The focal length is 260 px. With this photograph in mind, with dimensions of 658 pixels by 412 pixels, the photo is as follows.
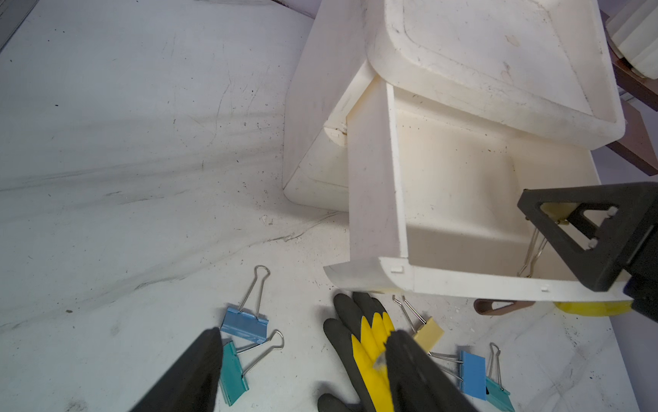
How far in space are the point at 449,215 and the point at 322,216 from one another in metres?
0.180

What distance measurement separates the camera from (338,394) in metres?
0.325

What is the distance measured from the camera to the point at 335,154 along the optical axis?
0.855 ft

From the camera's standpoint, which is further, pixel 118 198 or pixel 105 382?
pixel 118 198

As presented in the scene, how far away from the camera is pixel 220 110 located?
37.5cm

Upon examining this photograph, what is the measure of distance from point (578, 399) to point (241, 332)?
59.6 cm

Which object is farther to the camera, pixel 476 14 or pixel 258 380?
pixel 258 380

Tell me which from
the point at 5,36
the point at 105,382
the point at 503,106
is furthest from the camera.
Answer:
the point at 5,36

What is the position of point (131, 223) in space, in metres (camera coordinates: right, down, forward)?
(-0.232, 0.019, 0.283)

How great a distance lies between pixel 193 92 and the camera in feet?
1.197

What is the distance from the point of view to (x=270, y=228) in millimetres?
351

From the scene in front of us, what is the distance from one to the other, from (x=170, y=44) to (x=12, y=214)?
11.40 inches

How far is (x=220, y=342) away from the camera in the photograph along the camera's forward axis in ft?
0.331

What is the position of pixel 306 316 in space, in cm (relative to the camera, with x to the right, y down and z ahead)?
(-3.1, 13.4, 33.7)

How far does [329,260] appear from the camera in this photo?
14.71 inches

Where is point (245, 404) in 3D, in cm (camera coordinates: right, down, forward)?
(-9.3, 20.3, 28.0)

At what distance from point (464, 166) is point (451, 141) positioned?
3.0 cm

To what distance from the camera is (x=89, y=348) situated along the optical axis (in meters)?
0.238

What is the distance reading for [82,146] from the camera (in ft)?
0.933

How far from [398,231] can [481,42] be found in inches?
7.38

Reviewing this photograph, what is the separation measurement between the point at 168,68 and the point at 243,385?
409 millimetres

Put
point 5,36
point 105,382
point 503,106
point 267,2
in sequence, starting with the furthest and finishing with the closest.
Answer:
point 267,2 > point 5,36 > point 105,382 > point 503,106

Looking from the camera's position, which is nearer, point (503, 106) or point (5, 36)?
point (503, 106)
